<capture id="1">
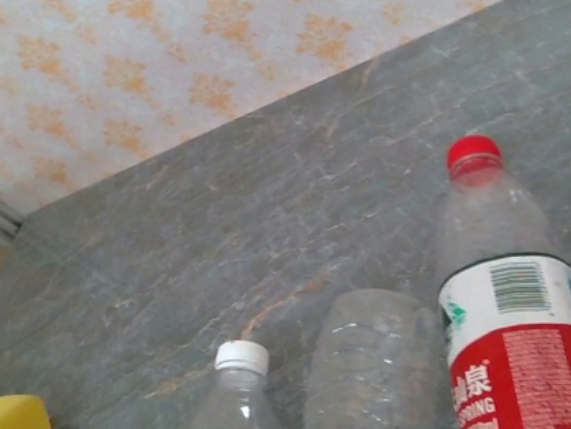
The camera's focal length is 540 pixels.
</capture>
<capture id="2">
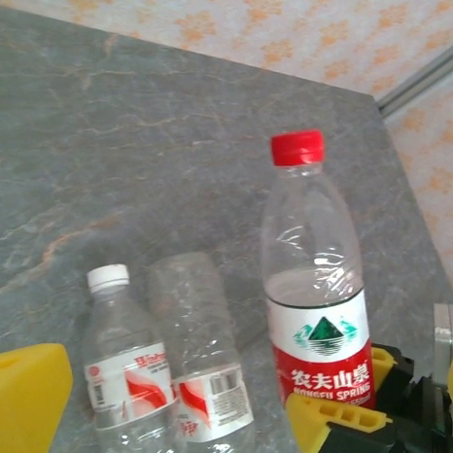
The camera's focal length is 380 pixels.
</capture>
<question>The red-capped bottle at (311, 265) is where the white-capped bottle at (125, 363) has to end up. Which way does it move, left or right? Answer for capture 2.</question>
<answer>right</answer>
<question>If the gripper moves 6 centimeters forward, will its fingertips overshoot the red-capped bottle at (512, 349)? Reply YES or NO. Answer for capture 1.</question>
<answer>NO</answer>
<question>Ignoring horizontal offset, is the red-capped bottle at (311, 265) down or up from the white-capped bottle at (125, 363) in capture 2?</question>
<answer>up</answer>
